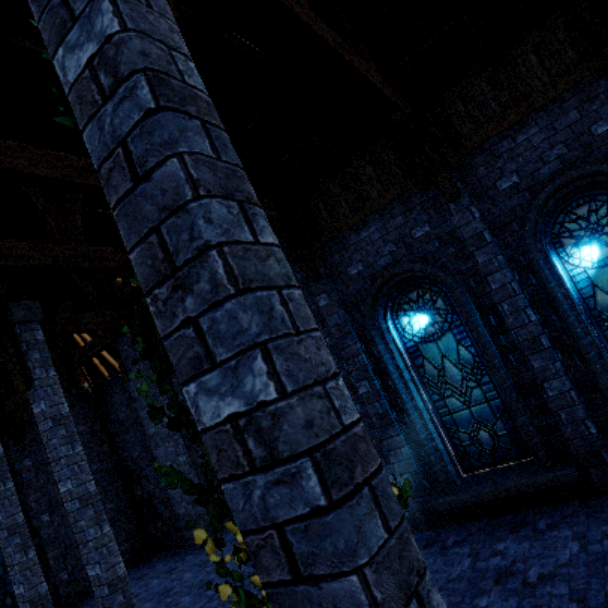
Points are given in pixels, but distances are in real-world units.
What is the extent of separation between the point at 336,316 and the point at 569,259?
411 centimetres

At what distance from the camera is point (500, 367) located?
8.31 meters

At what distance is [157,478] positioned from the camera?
17021 millimetres

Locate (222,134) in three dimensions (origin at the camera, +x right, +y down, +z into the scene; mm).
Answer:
(-368, -742, 2116)

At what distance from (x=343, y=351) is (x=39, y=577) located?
8482 mm

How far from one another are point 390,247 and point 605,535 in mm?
5485

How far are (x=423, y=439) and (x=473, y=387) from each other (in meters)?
1.35

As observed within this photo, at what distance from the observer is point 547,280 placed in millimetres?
7900

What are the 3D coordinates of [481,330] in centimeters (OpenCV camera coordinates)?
(295, 47, 843)

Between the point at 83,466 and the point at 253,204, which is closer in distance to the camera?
the point at 253,204

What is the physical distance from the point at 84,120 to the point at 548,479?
27.6 ft

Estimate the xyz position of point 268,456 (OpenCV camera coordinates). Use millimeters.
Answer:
(-127, 527, 1627)

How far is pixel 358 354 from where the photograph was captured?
968 cm

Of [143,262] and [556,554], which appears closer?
[143,262]

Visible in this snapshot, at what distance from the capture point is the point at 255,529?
1672 mm

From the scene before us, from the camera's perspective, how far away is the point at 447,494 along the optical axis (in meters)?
8.77

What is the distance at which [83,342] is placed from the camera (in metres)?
17.4

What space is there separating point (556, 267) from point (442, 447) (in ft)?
12.1

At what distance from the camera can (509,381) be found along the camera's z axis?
8316mm

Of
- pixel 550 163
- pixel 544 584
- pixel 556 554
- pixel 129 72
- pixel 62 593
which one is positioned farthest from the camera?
pixel 62 593

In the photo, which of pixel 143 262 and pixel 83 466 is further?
pixel 83 466

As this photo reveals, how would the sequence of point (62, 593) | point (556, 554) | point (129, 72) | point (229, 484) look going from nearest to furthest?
1. point (229, 484)
2. point (129, 72)
3. point (556, 554)
4. point (62, 593)

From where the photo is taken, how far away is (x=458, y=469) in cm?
924
